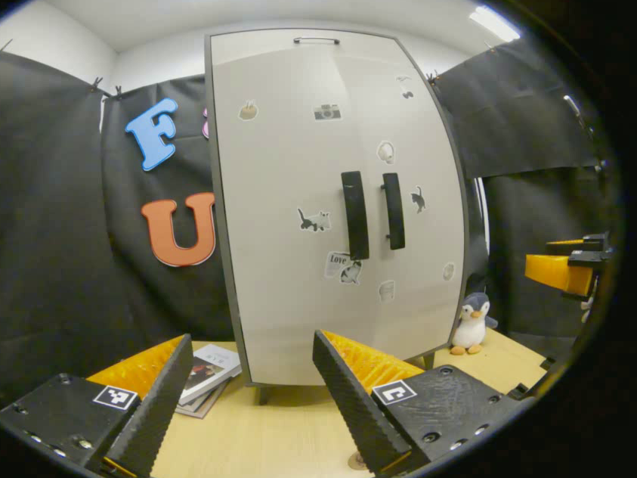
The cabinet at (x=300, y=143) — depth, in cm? around 37.9 cm
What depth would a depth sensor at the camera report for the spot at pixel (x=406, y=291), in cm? around 43.7 cm
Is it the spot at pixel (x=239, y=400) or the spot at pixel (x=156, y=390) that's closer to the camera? the spot at pixel (x=156, y=390)
